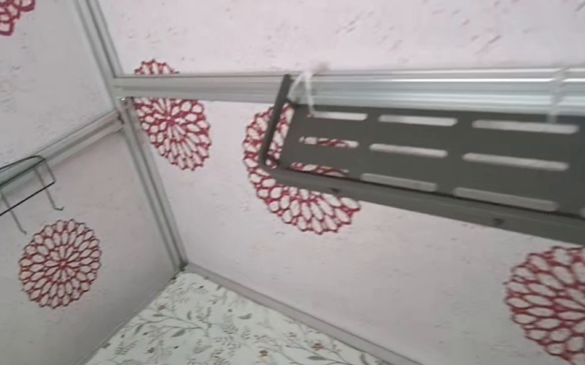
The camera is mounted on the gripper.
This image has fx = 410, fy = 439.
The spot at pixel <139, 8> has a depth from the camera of 65 centimetres.
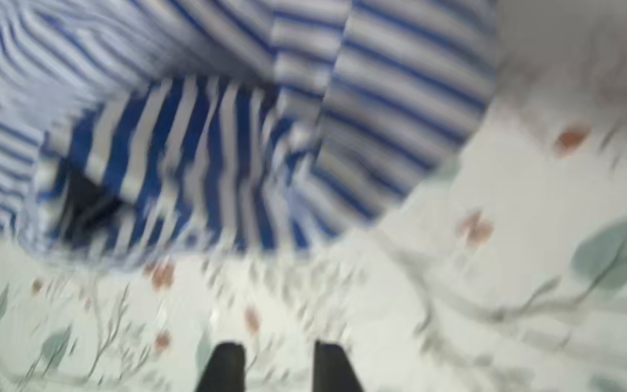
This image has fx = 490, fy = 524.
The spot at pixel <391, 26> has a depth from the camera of 12 centimetres.
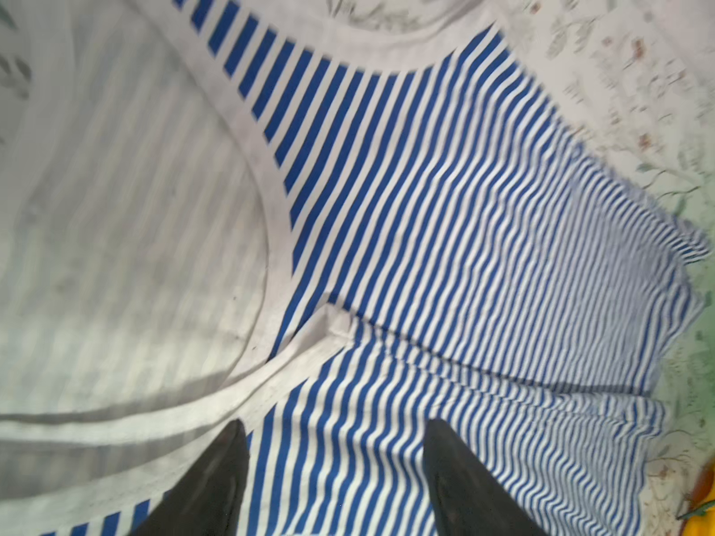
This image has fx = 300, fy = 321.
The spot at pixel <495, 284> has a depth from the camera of 20 centimetres.
